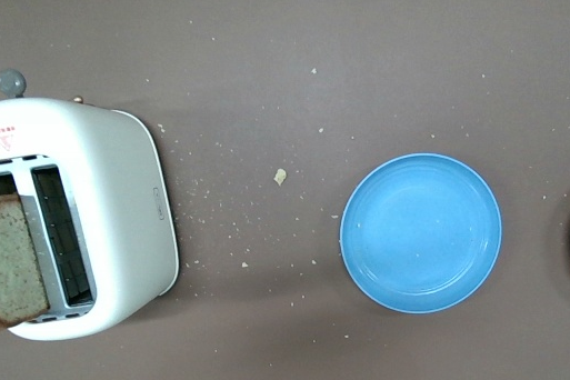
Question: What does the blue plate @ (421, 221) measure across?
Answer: 7.8 inches

